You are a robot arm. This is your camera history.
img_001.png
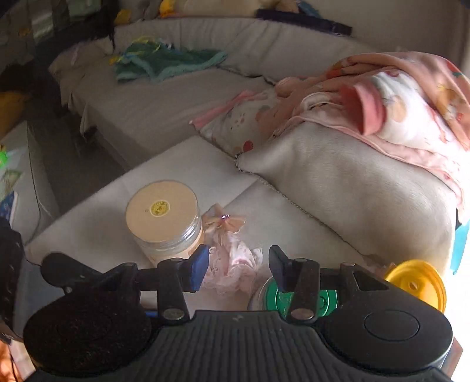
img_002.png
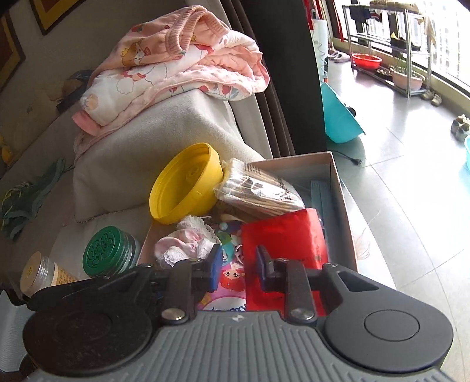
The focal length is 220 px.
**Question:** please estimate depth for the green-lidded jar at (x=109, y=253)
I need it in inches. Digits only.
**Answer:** 7.6

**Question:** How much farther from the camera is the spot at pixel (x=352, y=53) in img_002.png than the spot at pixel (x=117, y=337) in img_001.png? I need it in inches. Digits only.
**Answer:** 70.3

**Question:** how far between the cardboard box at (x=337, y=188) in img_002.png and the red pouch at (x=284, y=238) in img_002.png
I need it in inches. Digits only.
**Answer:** 2.9

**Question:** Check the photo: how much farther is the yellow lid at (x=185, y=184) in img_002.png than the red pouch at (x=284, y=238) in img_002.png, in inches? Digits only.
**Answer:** 3.6

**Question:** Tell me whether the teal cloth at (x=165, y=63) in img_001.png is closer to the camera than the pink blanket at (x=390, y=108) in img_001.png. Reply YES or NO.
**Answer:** NO.

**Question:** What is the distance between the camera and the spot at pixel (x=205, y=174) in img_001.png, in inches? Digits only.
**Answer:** 14.6

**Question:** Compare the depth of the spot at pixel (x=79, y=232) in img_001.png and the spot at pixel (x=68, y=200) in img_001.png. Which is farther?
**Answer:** spot at pixel (x=68, y=200) in img_001.png

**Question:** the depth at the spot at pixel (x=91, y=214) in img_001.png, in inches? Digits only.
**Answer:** 12.1

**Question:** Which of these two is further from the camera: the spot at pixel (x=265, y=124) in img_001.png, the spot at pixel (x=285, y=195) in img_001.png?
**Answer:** spot at pixel (x=265, y=124) in img_001.png

